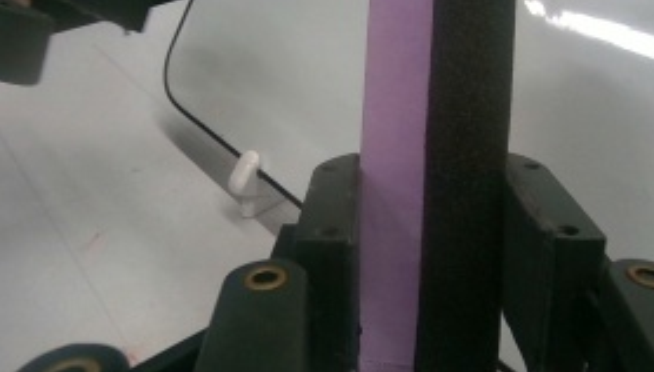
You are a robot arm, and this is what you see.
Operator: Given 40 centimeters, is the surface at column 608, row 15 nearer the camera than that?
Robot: yes
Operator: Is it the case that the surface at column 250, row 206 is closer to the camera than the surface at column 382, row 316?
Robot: no
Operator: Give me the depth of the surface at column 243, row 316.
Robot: 6.4 centimeters
